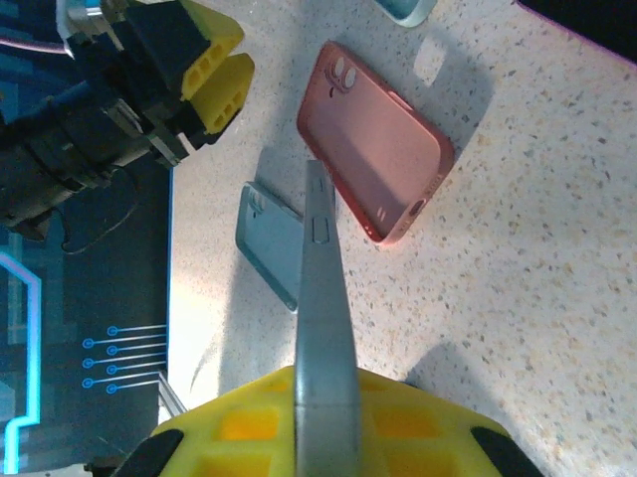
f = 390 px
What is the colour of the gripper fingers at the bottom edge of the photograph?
The gripper fingers are yellow.
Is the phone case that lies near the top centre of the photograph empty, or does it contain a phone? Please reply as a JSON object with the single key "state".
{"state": "empty"}
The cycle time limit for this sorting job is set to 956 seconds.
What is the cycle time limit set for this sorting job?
The cycle time limit is 956 seconds.
What's the depth to the speckled table at column 538, row 247, in millimeters? Answer in a sentence.
It's 165 mm away.
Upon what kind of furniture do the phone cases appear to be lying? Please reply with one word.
Table
